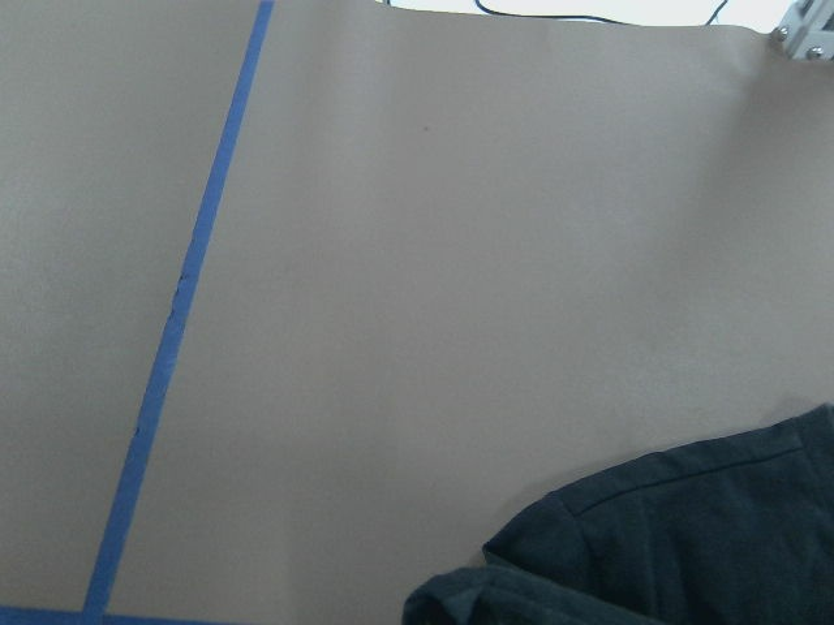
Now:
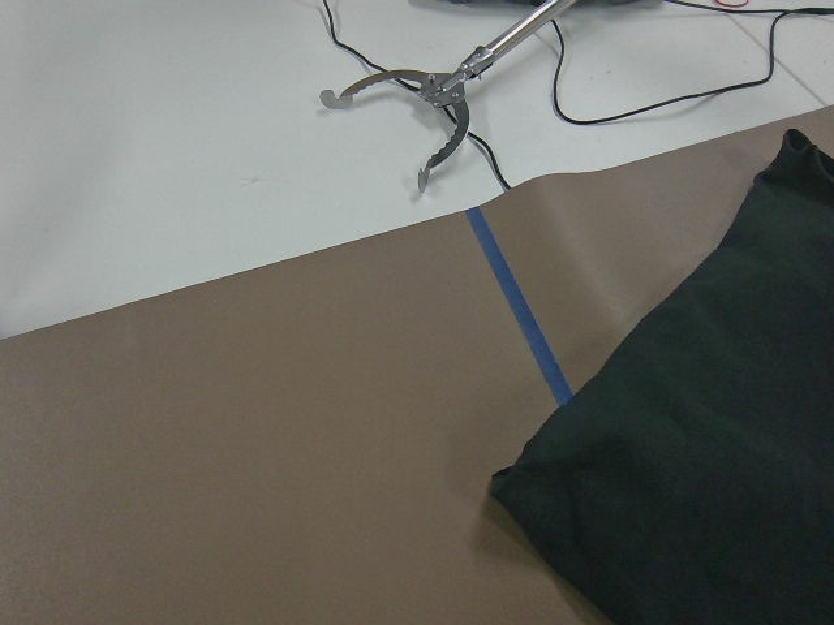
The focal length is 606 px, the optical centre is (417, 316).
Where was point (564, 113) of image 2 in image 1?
out of view
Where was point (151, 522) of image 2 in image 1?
out of view
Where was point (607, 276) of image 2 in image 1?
[338, 86]
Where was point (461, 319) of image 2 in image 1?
[193, 75]
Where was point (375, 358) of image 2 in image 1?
[104, 78]
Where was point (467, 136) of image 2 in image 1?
out of view
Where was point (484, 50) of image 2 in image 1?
out of view
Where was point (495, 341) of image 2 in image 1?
[206, 99]
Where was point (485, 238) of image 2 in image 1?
[261, 25]
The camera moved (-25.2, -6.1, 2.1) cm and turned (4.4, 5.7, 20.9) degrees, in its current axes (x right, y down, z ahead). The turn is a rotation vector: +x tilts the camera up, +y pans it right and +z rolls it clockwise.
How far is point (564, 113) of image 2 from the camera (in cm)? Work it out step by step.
Same point in image 1: out of view, so can't triangulate
Depth: about 61.2 cm
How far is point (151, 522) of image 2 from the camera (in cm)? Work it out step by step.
Same point in image 1: out of view, so can't triangulate
Depth: about 31.1 cm
